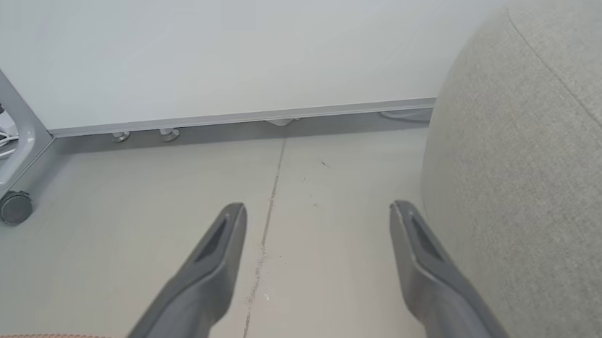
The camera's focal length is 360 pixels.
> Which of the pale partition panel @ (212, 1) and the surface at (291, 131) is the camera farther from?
surface at (291, 131)
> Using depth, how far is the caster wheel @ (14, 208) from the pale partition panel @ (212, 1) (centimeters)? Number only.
49.0
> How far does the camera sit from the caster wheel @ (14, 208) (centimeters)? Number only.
61.6
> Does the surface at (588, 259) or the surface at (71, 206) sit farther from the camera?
surface at (71, 206)
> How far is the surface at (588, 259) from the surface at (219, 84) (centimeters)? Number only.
56.0
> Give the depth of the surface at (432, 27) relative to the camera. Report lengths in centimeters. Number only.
51.9
